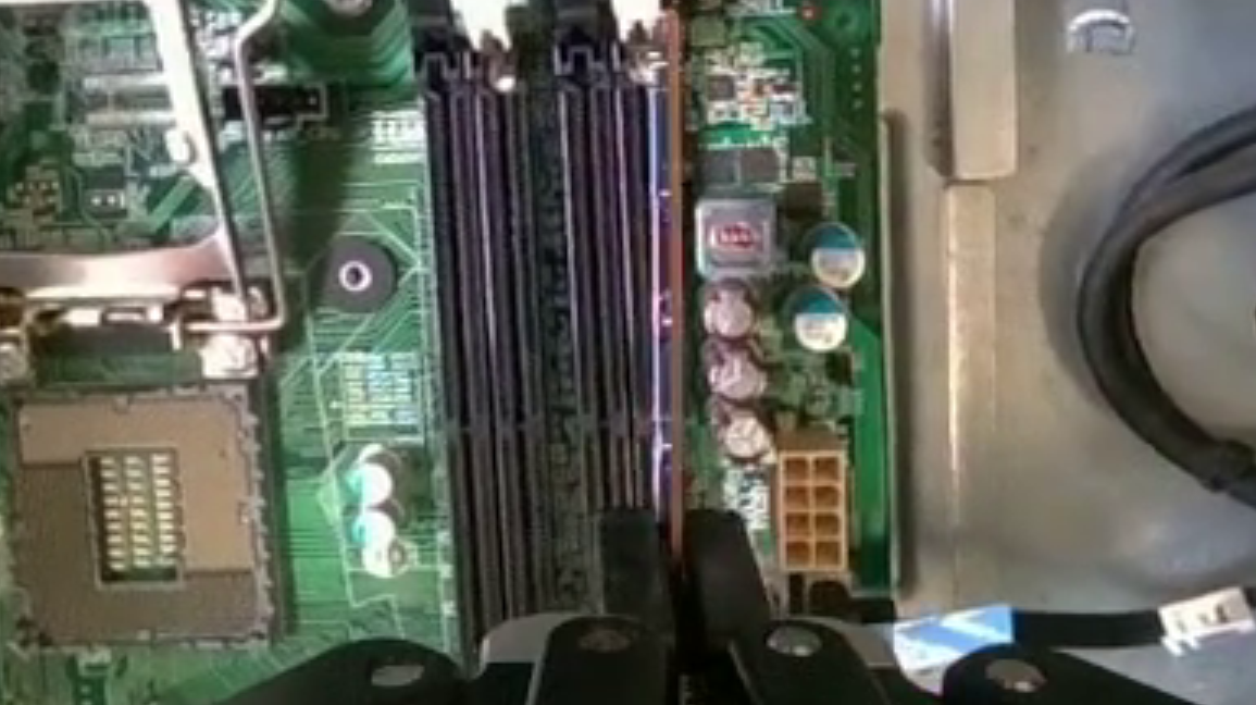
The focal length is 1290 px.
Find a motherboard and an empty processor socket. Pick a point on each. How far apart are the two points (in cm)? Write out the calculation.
Motherboard: at (96, 383), depth ≈ 20.0 cm
Empty processor socket: at (141, 514), depth ≈ 20.3 cm
Offset in the image plane ≈ 2.2 cm
Depth offset = 20.3 - 20.0 = 0.3 cm
Straight-line distance = √(offset in the image plane² + depth offset²) = √(2.2² + 0.3²) = 2.2 cm
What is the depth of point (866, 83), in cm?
19.1
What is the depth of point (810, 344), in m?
0.19
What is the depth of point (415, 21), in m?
0.17
